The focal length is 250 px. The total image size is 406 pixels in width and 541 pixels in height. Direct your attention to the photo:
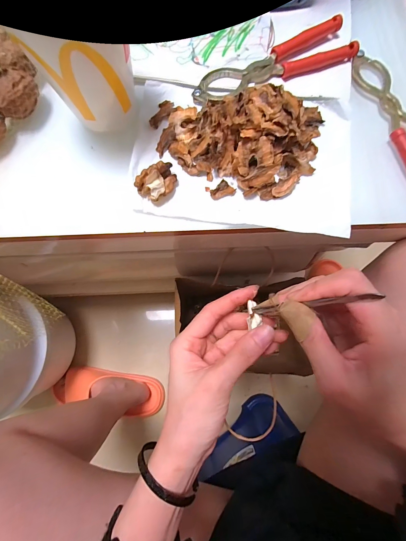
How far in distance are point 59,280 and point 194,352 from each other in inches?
18.16

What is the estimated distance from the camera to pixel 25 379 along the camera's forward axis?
0.433 m

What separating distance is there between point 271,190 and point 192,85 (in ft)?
0.430

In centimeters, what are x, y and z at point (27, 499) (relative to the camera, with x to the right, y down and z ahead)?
(-14.8, 19.3, 20.8)

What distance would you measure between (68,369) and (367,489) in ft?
1.978

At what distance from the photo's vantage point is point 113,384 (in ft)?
1.733

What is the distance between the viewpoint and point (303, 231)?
205 millimetres

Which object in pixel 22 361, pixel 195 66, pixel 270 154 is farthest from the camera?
pixel 22 361

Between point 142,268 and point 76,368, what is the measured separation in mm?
297

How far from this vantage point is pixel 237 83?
0.752 ft

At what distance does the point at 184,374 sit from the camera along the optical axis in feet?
0.627

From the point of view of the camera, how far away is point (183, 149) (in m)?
0.211

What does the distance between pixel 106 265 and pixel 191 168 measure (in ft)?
1.396

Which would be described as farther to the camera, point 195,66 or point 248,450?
point 248,450

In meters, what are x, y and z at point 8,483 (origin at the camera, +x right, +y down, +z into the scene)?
(-0.163, 0.178, 0.207)

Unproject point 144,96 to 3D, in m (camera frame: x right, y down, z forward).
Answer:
(-0.055, -0.163, 0.231)

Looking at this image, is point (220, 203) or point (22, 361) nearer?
point (220, 203)

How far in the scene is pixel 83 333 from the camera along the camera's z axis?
25.17 inches

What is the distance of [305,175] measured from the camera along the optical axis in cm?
21.4

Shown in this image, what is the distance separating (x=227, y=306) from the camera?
20.3 centimetres

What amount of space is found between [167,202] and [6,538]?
0.293 metres

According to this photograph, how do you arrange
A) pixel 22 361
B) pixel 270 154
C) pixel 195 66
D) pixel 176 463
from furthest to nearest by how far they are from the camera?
pixel 22 361 > pixel 195 66 > pixel 270 154 > pixel 176 463

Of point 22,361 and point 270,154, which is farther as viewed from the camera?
point 22,361
